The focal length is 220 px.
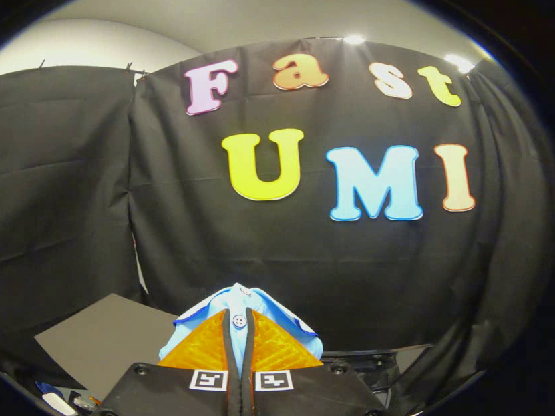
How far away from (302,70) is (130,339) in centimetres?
117.4

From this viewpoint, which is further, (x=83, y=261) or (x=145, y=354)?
(x=83, y=261)

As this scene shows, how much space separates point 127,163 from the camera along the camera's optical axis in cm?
84.8

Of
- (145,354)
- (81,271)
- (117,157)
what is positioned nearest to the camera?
(145,354)

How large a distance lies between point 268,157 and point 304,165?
0.146m

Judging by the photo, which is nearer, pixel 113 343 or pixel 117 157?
pixel 113 343

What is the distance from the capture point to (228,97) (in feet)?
2.775

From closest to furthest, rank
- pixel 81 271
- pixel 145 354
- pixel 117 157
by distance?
1. pixel 145 354
2. pixel 81 271
3. pixel 117 157

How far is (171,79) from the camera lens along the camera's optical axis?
850 millimetres

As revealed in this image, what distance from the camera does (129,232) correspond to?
84.3 centimetres

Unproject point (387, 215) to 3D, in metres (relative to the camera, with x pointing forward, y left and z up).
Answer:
(0.735, -0.408, -0.022)

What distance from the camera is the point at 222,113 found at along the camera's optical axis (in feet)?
2.812

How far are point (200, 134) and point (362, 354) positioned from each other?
101.5 cm

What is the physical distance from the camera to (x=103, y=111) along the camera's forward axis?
698 millimetres

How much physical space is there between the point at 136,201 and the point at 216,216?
0.396 metres

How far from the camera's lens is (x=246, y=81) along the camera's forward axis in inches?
32.36

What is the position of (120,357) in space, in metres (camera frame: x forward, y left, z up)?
(0.224, 0.272, -0.310)

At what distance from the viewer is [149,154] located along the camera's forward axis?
854mm

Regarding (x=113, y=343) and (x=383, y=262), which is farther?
(x=383, y=262)

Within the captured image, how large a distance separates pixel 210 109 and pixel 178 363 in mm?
1020

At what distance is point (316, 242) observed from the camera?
82.0cm

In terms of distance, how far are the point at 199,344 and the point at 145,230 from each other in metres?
0.973

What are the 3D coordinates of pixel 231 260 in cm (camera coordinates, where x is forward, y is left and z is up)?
(88.7, 19.2, -25.6)
